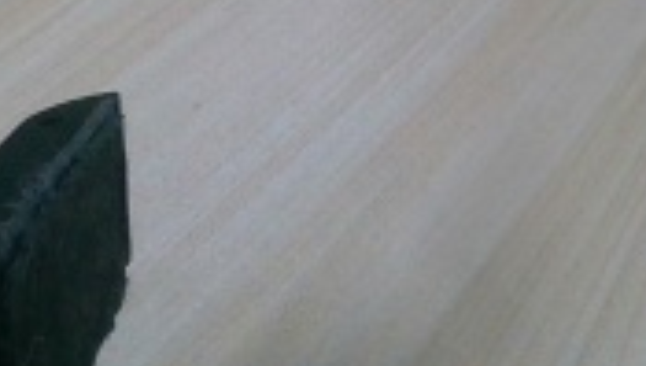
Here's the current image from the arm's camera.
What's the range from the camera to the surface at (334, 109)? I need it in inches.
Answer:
approximately 6.7 in
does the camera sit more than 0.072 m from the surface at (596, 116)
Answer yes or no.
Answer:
yes
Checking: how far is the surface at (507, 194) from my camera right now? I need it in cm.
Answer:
approximately 16.4 cm
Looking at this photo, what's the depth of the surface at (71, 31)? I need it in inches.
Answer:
approximately 6.7 in
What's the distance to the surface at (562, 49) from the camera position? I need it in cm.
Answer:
approximately 18.5 cm
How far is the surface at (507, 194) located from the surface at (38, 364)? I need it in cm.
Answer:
approximately 10.9 cm
